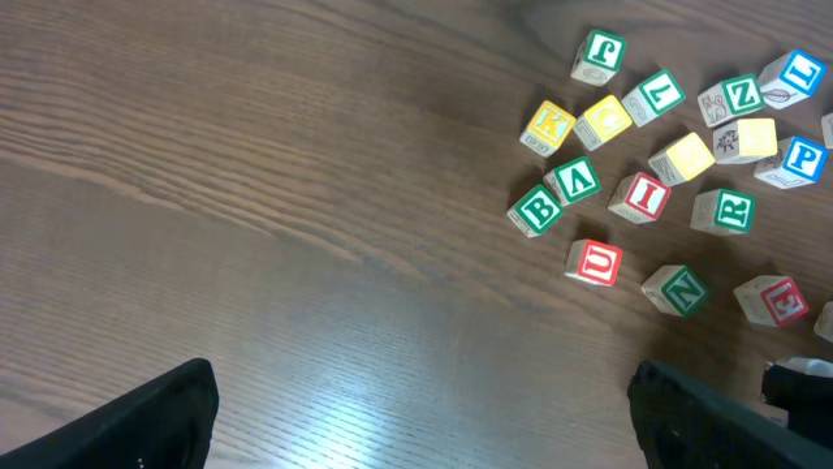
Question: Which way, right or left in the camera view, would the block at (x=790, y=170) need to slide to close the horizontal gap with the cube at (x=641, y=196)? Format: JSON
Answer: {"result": "left"}

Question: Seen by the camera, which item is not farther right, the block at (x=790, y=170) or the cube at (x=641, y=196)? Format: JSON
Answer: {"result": "the cube"}

